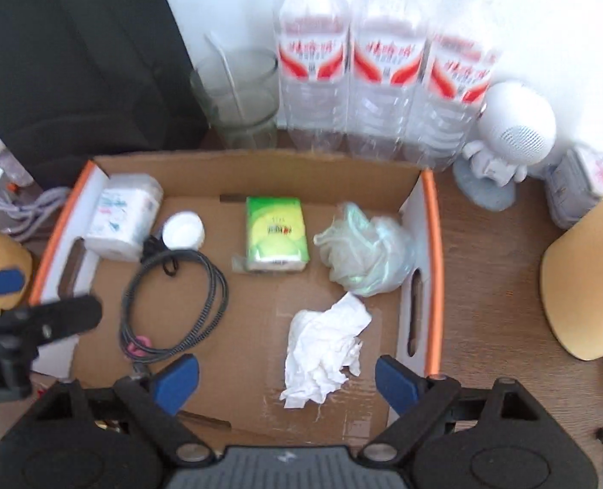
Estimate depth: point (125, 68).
Point (125, 68) sits about 8.2 inches away.
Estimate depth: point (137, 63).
Point (137, 63) sits about 8.7 inches away.
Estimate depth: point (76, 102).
Point (76, 102) sits about 8.7 inches away.
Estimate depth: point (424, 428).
Point (424, 428) sits about 2.4 inches away.
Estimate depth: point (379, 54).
Point (379, 54) sits about 8.5 inches away.
